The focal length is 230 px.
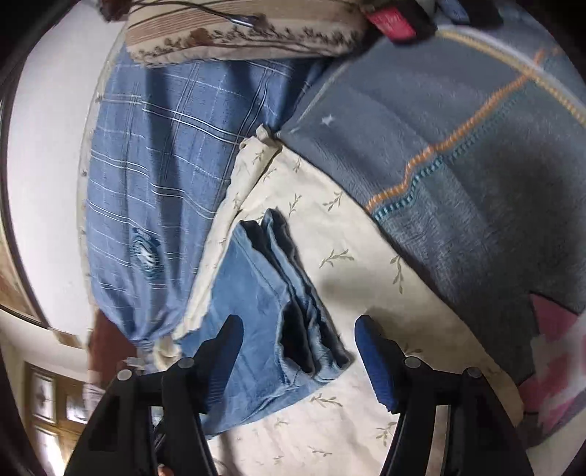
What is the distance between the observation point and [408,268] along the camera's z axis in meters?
0.102

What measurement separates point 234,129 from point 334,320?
1.095 feet

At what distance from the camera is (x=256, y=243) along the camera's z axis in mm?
186

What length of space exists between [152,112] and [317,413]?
49.4 centimetres

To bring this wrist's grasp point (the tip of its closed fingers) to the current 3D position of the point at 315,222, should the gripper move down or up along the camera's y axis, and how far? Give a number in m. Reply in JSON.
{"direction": "up", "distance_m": 0.062}

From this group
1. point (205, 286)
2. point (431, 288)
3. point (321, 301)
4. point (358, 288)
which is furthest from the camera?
point (205, 286)

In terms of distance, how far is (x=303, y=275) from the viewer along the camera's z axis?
0.510 ft

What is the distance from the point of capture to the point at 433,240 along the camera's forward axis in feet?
0.314

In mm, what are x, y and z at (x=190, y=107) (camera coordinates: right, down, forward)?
(-188, -264, 298)

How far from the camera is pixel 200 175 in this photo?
14.27 inches

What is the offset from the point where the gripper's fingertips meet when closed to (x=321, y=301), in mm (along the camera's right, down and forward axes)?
(14, -9, 14)

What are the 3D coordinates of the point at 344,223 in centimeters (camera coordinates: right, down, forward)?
(2.9, -2.1, 13.5)

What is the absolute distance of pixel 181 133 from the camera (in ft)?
1.073

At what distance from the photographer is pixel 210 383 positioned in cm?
7.3

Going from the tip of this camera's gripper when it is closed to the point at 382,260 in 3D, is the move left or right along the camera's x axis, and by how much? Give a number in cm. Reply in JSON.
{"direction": "right", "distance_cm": 4.4}

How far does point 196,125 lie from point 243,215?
0.217 m

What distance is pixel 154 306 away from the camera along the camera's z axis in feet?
1.880

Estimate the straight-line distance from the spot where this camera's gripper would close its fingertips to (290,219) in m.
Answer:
0.088

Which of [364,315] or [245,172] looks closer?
[364,315]

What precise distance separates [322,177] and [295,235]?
0.050 m

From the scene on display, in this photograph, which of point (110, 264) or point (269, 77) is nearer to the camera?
point (269, 77)

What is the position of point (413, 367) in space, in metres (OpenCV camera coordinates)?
(0.046, 0.044, 0.074)

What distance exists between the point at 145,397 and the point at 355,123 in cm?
19.9

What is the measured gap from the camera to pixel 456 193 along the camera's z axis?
0.274ft

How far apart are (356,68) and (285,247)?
7.34 inches

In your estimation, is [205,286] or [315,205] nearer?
[315,205]

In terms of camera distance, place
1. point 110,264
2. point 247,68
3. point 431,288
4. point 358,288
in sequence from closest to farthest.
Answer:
point 431,288 < point 358,288 < point 247,68 < point 110,264
